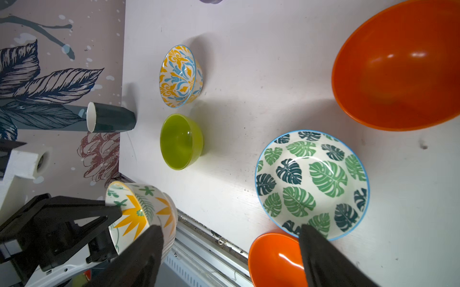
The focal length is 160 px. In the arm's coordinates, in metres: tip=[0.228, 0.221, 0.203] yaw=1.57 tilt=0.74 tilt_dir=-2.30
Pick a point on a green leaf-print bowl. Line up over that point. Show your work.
Green leaf-print bowl: pixel (312, 184)
Going straight down, the gripper lands at: (296, 180)
Error right in the image ~ 0.020 m
Error up in the image ~ -0.002 m
Image right, in the arm's axes = (cos(yaw), sin(yaw)) = (cos(1.57), sin(1.57)) = (0.001, 1.000)
Image up, in the arm's axes = (-sin(yaw), cos(yaw)) = (-1.000, 0.001)
Move = error right * image right + error up * image up = 0.020 * (0.001, 1.000) + (-0.002) * (-1.000, 0.001) = (0.002, 0.020) m
New position = tip + move = (0.228, 0.221) + (0.002, 0.020) = (0.230, 0.241) m
Distance to move = sqrt(0.002**2 + 0.020**2) = 0.02010 m
Already lined up (within 0.02 m)? 0.02010 >= 0.02, so no
